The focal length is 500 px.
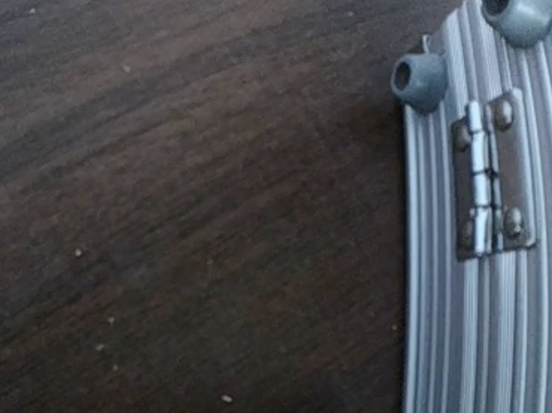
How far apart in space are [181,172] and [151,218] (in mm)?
12

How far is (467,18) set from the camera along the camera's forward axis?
0.351 ft

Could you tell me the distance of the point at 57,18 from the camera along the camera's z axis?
0.356 ft

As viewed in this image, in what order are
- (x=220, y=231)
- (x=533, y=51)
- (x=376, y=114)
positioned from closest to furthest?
(x=533, y=51) < (x=220, y=231) < (x=376, y=114)

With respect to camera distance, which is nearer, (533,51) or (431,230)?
(533,51)

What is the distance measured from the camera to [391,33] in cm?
14.0

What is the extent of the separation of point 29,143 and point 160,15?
0.045 meters

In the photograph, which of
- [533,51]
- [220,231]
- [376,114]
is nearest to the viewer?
[533,51]

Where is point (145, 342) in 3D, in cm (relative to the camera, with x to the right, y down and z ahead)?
(-2.7, 2.8, 9.9)

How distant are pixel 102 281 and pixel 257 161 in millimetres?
44

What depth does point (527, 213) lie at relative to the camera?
0.283 ft

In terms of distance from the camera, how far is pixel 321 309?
11.3cm

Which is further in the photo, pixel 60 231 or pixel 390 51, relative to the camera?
pixel 390 51

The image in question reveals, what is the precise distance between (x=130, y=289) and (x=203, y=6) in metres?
0.073

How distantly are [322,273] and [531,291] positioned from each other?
48mm

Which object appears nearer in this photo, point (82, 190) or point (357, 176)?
point (82, 190)

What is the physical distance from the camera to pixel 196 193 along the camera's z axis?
0.110m

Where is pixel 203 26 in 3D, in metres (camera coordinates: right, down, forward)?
(-0.018, -0.046, 0.120)

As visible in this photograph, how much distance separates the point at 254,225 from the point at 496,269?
5.3 centimetres

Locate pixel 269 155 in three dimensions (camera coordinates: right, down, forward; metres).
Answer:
(-0.002, -0.012, 0.118)

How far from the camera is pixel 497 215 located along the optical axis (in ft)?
0.308

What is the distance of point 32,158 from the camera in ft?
0.327

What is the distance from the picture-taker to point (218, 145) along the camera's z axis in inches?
4.49
